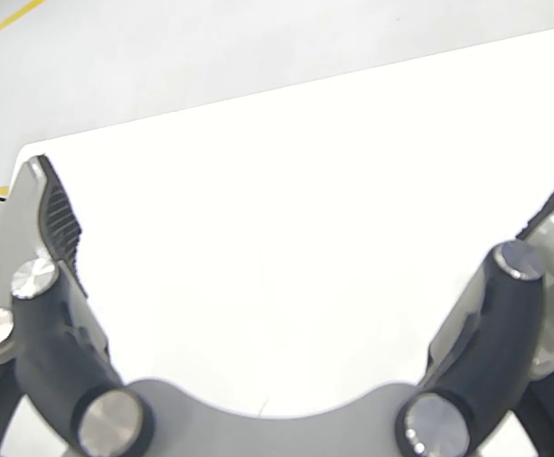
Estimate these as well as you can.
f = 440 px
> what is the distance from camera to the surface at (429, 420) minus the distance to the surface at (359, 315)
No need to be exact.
My estimate is -29 centimetres.
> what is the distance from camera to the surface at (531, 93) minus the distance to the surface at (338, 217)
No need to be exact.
My estimate is -9 centimetres.
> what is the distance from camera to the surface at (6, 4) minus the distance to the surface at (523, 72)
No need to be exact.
My estimate is 273 centimetres.
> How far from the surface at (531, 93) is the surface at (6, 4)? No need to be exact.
They're about 394 centimetres apart.
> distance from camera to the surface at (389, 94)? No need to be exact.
Somewhere near 35 centimetres.
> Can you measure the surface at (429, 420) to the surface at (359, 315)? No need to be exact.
Roughly 30 centimetres.
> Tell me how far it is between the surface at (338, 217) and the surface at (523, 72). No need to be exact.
18 centimetres
